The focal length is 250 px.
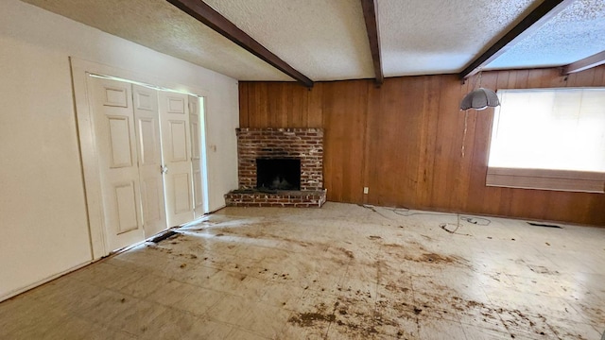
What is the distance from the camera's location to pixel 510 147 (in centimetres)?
403

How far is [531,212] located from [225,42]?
5261 mm

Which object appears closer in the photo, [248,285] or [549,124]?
[248,285]

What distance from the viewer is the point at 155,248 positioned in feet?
9.78

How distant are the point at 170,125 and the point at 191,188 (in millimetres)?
1035

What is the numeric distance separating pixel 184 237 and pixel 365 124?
3586 millimetres

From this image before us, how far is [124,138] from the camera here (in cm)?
289

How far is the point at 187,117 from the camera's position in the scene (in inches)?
150

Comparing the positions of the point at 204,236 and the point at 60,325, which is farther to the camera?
the point at 204,236

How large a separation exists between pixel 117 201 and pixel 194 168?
4.21 ft

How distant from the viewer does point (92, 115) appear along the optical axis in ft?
8.43

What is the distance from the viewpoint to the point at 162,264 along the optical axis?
2.61m

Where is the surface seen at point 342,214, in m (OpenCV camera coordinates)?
(0.69, 0.77, 4.31)

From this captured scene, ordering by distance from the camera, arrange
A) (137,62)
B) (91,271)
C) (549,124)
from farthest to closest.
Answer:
(549,124), (137,62), (91,271)

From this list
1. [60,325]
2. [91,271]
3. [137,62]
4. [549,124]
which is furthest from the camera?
[549,124]

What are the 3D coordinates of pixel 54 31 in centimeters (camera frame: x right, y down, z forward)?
(-221, -124, 224)

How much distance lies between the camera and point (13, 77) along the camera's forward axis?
2.02 m

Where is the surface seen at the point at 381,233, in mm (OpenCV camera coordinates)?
(1100, 889, 3492)

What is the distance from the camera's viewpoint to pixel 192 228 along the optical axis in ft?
12.1

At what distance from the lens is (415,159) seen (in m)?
4.58

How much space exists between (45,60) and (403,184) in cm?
499

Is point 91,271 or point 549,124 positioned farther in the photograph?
point 549,124

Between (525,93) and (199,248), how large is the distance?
5.24 meters
